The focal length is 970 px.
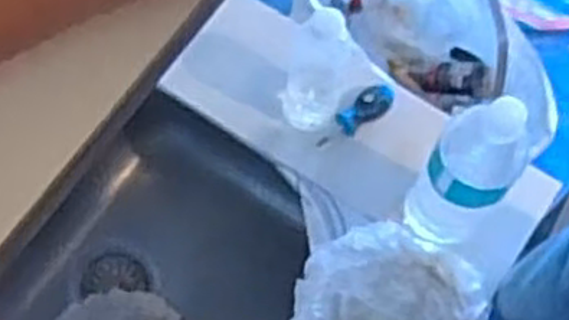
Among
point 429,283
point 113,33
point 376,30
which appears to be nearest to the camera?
point 113,33

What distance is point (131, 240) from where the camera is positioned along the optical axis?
123.2cm

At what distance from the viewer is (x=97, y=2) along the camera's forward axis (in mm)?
365

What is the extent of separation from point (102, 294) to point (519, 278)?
0.528m

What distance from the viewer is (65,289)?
1207 mm

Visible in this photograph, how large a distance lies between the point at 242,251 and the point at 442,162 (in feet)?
1.515

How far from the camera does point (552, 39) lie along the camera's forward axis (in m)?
2.149

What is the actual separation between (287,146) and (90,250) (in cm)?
32.9

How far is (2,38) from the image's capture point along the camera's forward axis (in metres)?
0.357

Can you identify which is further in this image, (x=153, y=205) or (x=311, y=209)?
(x=153, y=205)

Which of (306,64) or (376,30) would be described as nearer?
(306,64)

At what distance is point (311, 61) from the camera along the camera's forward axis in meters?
1.052

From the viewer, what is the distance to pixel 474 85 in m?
1.460

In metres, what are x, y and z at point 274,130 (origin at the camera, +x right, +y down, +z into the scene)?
(-0.011, -0.032, 1.052)

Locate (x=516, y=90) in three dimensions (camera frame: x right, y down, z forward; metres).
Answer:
(0.336, -0.101, 1.452)

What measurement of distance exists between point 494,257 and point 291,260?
0.327m

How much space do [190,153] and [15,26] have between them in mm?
869

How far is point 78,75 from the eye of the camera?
378 millimetres

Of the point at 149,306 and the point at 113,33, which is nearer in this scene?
the point at 113,33

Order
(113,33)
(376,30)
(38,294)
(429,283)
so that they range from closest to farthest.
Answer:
(113,33)
(429,283)
(38,294)
(376,30)

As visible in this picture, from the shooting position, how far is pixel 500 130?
2.617 feet

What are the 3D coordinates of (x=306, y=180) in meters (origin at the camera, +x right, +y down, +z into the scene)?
(0.023, 0.022, 1.027)

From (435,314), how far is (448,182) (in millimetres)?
182
